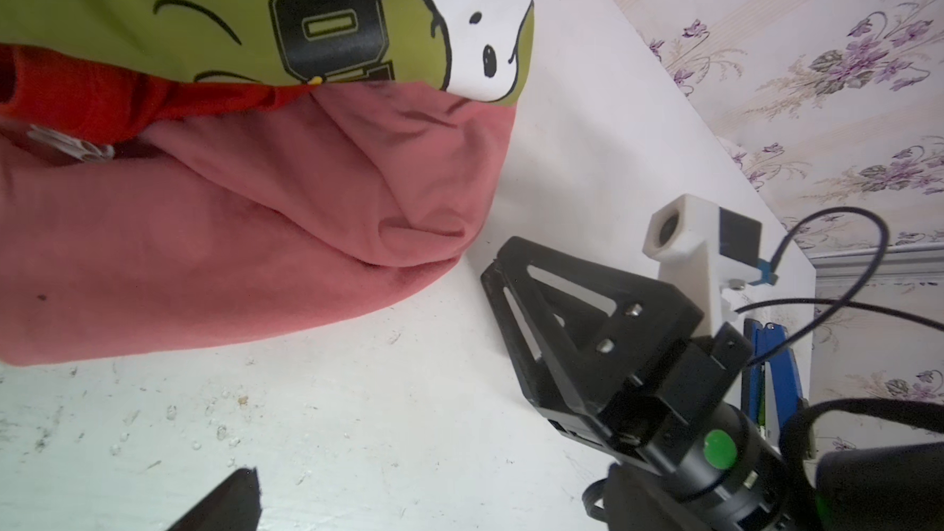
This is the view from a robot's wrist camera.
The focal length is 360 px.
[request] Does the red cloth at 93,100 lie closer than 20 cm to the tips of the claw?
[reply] yes
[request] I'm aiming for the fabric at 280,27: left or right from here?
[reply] Left, I think.
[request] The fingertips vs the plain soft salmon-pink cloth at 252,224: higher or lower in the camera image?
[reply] The fingertips are lower in the camera image.
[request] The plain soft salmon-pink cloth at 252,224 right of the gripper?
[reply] no
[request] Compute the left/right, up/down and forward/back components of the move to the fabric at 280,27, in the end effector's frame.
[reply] Measured from the fingertips in the gripper frame, the fabric at 280,27 lies 5.1 cm to the left, 10.6 cm up and 8.6 cm forward.
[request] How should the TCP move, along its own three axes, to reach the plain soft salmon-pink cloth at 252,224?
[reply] It's 8.0 cm to the left, 3.8 cm up and 9.4 cm forward.
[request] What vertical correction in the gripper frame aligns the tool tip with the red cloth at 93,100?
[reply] For the arm to point straight at the red cloth at 93,100, its up/down shift in the gripper's own frame is 8.5 cm up.
